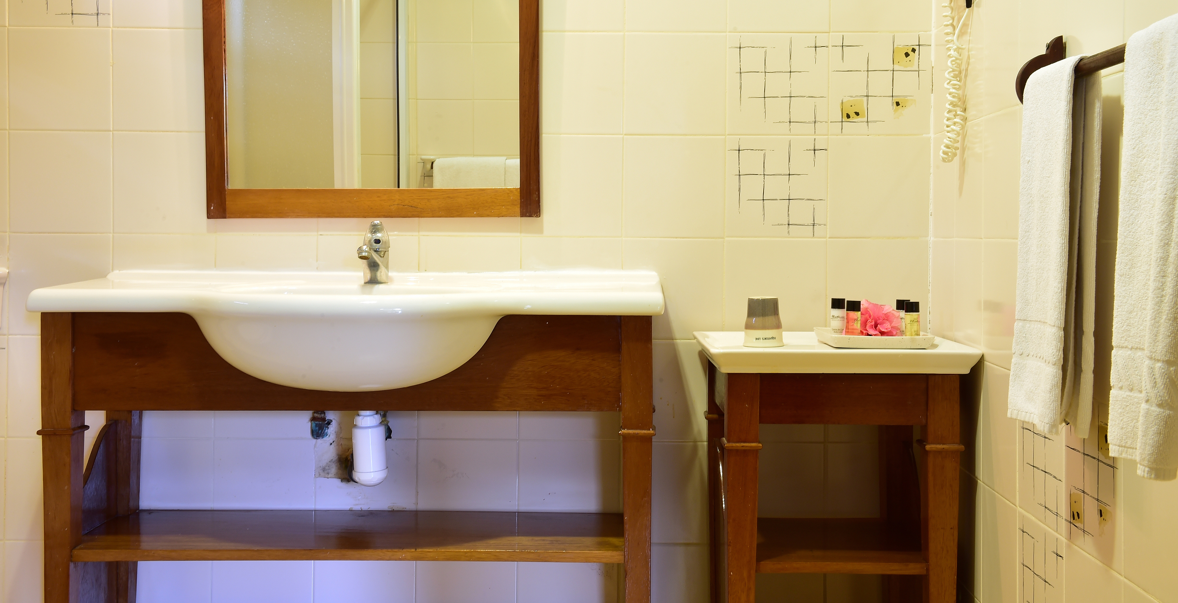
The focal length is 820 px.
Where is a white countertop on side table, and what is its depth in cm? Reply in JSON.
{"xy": [830, 356], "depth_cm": 136.7}
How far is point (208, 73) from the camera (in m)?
1.648
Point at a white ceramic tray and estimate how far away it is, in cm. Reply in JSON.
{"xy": [873, 341], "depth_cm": 140.6}
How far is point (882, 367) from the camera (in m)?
1.370
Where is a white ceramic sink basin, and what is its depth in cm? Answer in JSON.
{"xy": [358, 317], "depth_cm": 121.2}
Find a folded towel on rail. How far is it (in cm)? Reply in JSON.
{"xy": [1043, 248], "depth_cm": 110.7}
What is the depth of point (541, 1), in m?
1.648
